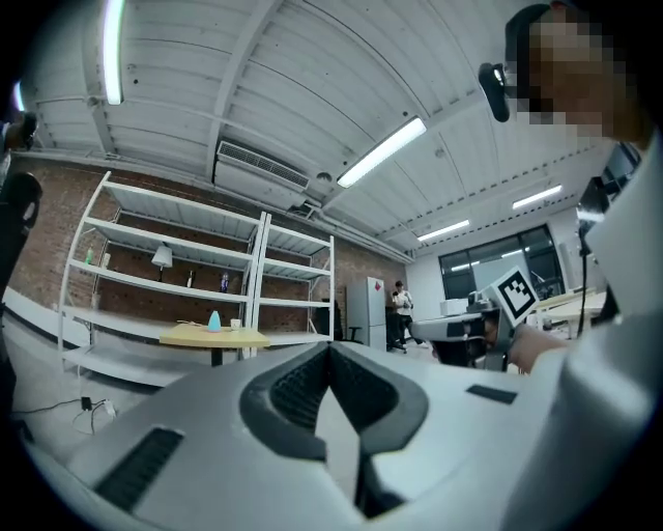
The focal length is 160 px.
What's the range from the camera to the spot at pixel (x=259, y=130)? (in centimetres) -> 145
The spot at pixel (x=249, y=352) vs the spot at pixel (x=316, y=279), which is nearer the lens? -> spot at pixel (x=249, y=352)
Can you tell how far the spot at pixel (x=284, y=189) is from the camera? (in centimetres) -> 207
What's the range from the camera to the spot at pixel (x=286, y=270)? (in centimetres) -> 201
Along the viewing direction, how far away is the spot at pixel (x=296, y=333)? (in centimetres) -> 205
What depth does the camera see the spot at pixel (x=361, y=130) at? (in centimetres) -> 152
